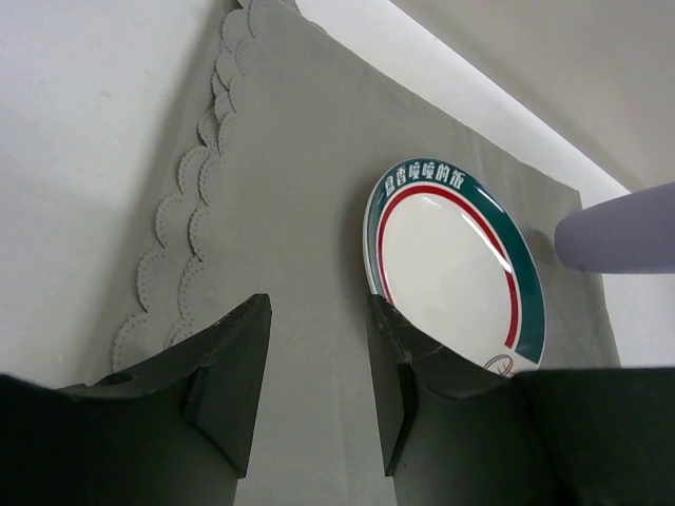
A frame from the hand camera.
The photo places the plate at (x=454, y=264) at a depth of 13.6 inches.
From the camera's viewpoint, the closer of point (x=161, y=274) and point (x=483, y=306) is point (x=161, y=274).
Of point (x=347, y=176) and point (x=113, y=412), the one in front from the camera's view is point (x=113, y=412).
